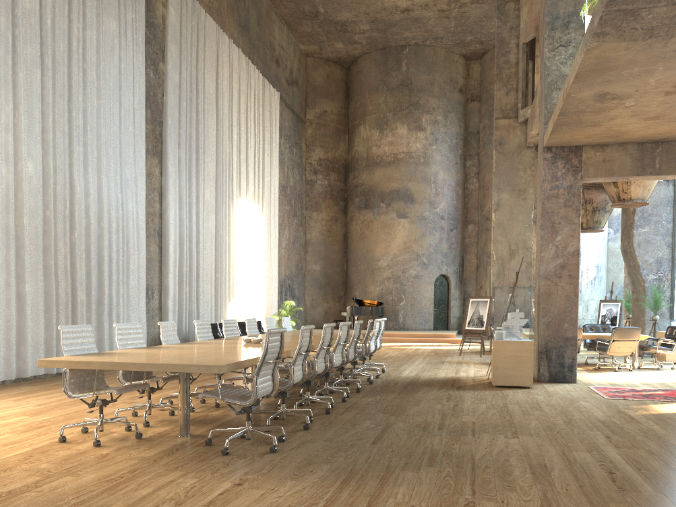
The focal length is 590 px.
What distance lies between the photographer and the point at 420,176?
24.1m

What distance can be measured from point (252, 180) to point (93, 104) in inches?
308

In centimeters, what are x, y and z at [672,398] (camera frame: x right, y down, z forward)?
(456, 196, 789)

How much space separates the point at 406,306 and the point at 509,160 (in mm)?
8401

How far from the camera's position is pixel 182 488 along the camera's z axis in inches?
147

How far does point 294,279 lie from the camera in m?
23.4

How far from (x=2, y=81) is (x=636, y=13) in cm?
833

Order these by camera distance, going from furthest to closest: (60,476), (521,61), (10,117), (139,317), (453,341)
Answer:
(453,341), (521,61), (139,317), (10,117), (60,476)

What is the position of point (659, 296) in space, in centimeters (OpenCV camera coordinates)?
(790, 107, 1453)

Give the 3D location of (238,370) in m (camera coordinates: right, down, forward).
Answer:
(-1.90, 2.22, 11.09)

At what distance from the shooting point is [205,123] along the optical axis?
1571 cm

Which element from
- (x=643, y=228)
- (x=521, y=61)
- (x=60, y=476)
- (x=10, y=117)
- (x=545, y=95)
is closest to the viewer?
(x=60, y=476)

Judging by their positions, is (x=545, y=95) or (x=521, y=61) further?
(x=521, y=61)

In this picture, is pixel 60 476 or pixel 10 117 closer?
pixel 60 476

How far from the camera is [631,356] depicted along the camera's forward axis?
15182 mm

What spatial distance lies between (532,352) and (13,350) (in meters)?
7.82

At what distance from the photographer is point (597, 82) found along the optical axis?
7.24 meters

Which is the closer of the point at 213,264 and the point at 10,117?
the point at 10,117

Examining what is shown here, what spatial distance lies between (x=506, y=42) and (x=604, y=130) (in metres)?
9.21

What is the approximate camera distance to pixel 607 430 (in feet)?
18.8

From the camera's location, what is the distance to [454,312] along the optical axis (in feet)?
79.9

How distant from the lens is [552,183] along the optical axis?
990 cm

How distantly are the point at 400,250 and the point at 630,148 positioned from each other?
14426 millimetres
